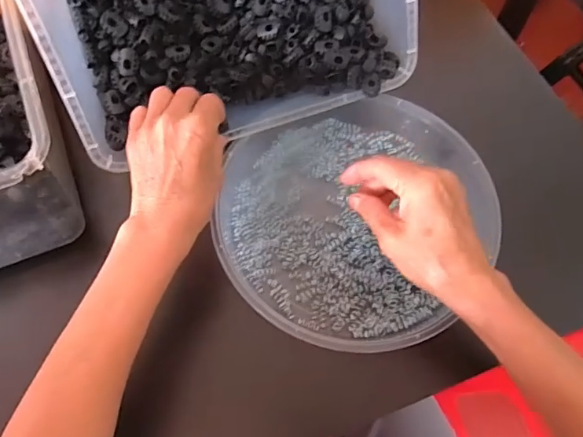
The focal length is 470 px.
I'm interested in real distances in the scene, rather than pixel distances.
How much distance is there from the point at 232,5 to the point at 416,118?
0.651 ft

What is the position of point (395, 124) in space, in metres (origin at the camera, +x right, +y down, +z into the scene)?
(0.100, -0.090, 0.452)

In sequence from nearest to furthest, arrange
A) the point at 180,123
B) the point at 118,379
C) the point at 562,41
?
the point at 118,379 < the point at 180,123 < the point at 562,41

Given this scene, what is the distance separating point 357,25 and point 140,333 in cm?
32.6

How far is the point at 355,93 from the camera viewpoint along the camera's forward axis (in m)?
0.434

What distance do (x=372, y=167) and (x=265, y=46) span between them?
174mm

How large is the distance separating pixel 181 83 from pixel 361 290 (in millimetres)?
237

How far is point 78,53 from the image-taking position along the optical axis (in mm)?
395

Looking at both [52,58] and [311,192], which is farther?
[311,192]

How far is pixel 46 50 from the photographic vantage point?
13.12 inches

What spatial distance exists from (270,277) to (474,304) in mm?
163

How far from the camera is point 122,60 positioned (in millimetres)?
394

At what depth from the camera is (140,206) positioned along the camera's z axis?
1.088 ft

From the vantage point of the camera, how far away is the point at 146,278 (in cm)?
30.6

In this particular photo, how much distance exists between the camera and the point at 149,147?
0.335 m

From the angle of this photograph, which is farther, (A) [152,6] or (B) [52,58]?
(A) [152,6]

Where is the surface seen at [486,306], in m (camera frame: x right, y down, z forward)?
(0.125, 0.056, 0.301)

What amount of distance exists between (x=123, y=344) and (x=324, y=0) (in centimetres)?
33.6

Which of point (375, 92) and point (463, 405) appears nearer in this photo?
point (375, 92)

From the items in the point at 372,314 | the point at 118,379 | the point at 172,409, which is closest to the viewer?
the point at 118,379

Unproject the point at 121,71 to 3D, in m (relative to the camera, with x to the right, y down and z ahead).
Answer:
(-0.144, -0.125, 0.399)

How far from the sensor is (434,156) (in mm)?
444

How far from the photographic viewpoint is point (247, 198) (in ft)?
1.407
